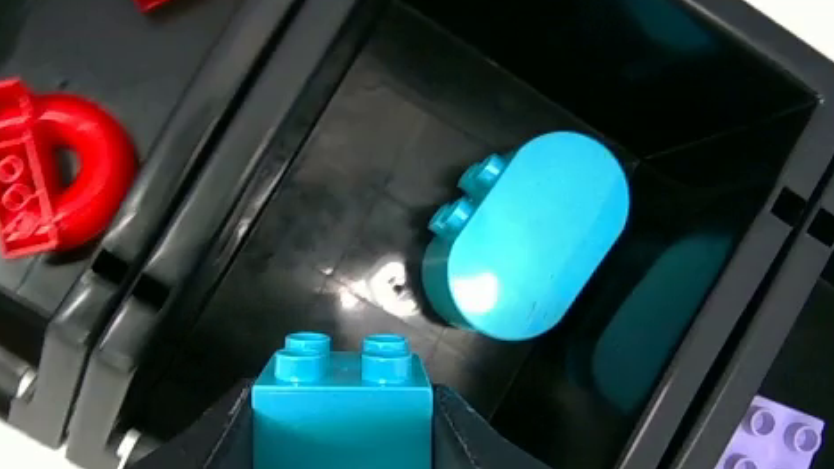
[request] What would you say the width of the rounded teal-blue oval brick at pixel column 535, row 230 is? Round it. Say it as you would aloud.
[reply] Six centimetres.
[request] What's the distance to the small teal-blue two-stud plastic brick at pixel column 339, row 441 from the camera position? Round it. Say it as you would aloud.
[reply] Thirteen centimetres.
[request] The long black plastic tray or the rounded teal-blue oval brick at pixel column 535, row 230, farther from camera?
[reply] The rounded teal-blue oval brick.
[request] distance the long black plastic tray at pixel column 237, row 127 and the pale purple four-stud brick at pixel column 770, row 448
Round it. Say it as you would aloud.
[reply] Nineteen centimetres.
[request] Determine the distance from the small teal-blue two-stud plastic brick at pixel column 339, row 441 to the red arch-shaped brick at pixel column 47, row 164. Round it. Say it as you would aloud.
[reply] Thirteen centimetres.
